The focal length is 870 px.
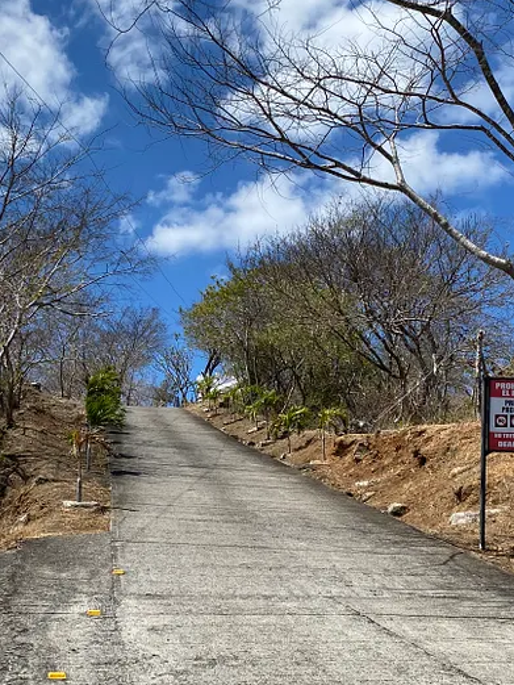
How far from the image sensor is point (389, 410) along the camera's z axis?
19181 mm

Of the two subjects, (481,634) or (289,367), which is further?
(289,367)

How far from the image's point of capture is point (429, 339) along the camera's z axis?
21.3 metres

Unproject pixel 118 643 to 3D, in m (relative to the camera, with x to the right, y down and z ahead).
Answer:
(-0.96, 2.09, 5.83)

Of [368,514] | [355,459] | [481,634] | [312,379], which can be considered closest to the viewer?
[481,634]

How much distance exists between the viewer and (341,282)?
23.2 meters

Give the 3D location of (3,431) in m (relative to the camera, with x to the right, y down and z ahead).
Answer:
(-4.74, 1.66, 15.99)

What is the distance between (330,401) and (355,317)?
13.5ft

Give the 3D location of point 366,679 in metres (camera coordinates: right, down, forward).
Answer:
(0.70, 2.15, 5.41)

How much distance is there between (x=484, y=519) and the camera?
392 inches

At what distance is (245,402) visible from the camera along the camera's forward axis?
30079mm

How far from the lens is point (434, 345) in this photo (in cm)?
2114

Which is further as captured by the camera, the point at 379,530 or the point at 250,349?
the point at 250,349

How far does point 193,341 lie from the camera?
126ft

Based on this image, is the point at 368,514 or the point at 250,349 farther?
the point at 250,349

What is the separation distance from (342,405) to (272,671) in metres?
18.7

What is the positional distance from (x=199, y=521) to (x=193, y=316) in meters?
26.1

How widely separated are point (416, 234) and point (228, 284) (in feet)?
38.2

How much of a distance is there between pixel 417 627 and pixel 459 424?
25.6 feet

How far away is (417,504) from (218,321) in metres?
22.2

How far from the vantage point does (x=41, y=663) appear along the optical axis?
5332 millimetres

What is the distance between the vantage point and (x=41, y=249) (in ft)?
53.5

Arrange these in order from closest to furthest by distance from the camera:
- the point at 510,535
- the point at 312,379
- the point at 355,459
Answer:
the point at 510,535
the point at 355,459
the point at 312,379
